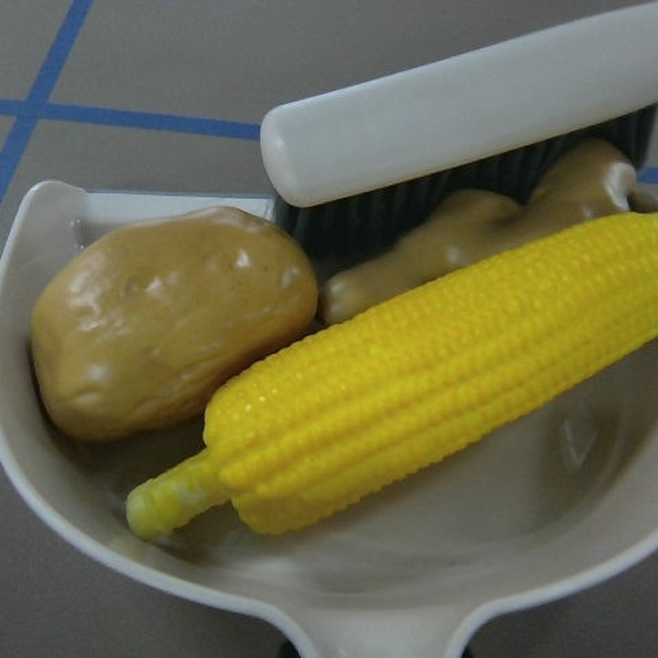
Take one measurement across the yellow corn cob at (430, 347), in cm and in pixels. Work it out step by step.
Physical size ≈ 4.5 cm
Edges: (404, 295), (476, 439)
Size in the image = √((476 - 404)² + (439 - 295)²) = 161 px
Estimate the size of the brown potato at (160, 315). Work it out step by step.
Physical size ≈ 8.6 cm
Edges: (45, 405), (276, 227)
Size in the image = √((276 - 45)² + (405 - 227)²) = 292 px
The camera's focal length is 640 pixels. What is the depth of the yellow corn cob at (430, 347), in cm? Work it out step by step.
Distance from the camera = focal length · physical size / size in the image = 640 · 4.5 / 161 = 17.9 cm
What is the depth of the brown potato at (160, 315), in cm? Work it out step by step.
Distance from the camera = focal length · physical size / size in the image = 640 · 8.6 / 292 = 18.8 cm
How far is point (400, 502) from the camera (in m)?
0.20
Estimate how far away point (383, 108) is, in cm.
18.2
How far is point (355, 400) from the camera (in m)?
0.17
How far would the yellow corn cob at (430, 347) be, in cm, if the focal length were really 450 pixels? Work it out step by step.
Distance from the camera = focal length · physical size / size in the image = 450 · 4.5 / 161 = 12.6 cm
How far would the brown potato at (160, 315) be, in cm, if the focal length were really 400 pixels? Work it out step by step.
Distance from the camera = focal length · physical size / size in the image = 400 · 8.6 / 292 = 11.8 cm
